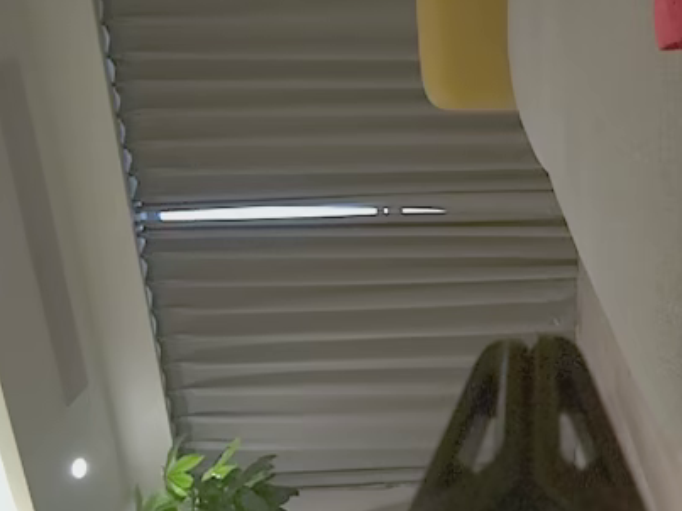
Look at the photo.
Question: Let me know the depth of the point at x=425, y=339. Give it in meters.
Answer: 4.087

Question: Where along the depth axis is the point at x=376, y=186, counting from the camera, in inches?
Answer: 152.6

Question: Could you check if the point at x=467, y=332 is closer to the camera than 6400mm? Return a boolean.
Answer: true

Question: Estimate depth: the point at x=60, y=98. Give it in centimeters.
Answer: 388.9

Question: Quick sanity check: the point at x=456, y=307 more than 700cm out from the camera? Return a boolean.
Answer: false

